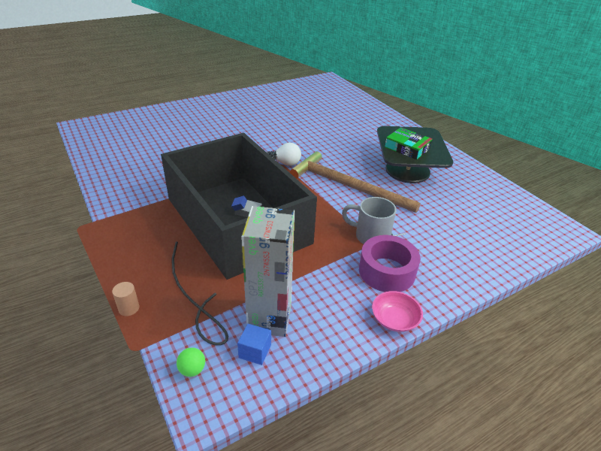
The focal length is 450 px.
From the viewpoint, the spot at (83, 189) is farther than the bowl seen at (397, 311) by approximately 0.258 m.
From the viewpoint, the block seen at (239, 203) is farther than the spot at (226, 290) by approximately 0.141 m.
From the viewpoint, the box seen at (408, 143) is farther than the ball seen at (191, 361) by approximately 0.402 m.
From the viewpoint, the spot at (520, 161) is farther than the spot at (409, 363) by approximately 1.097 m.
The real-world distance between the ball seen at (191, 361) and the block seen at (239, 203) is approximately 0.396 m.
A string stretched from the bowl seen at (397, 311) to the box seen at (408, 143) would measure 0.446 m.
The distance from the camera to the spot at (371, 155) is 1.238 m.
The camera is separated from the spot at (209, 162) by 1.042 m.
